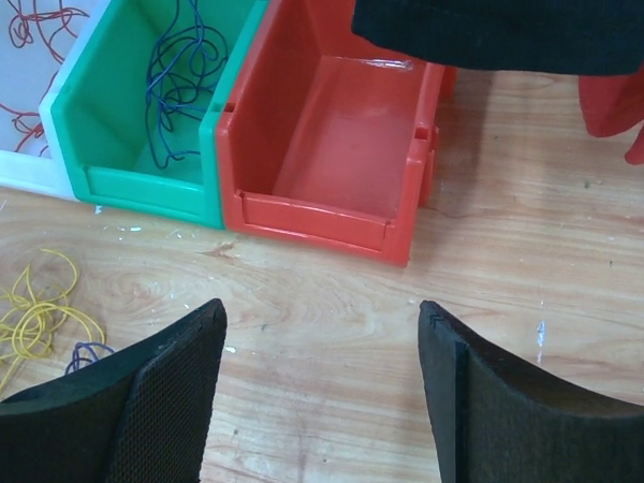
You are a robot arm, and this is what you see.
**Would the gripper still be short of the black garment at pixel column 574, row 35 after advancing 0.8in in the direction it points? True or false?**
true

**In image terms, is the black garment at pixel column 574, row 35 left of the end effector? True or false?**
false

